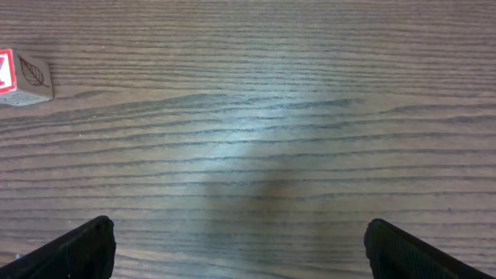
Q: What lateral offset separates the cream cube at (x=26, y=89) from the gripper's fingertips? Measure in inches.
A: Left by 6 inches.
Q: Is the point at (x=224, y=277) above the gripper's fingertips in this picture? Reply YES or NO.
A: NO.
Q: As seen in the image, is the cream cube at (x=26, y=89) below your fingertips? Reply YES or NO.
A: NO.
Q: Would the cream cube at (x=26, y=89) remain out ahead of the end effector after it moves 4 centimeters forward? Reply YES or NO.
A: YES.
